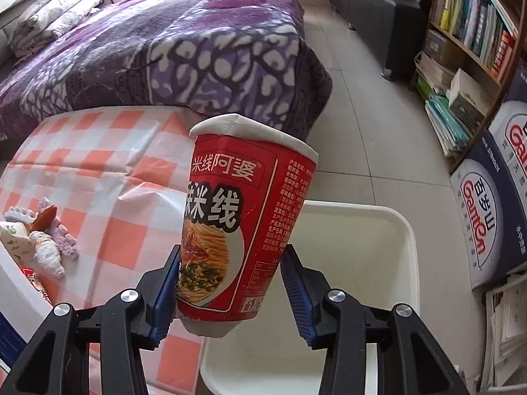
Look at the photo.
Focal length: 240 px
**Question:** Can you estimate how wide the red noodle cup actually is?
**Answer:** 4.5 centimetres

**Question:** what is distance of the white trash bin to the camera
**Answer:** 26.4 centimetres

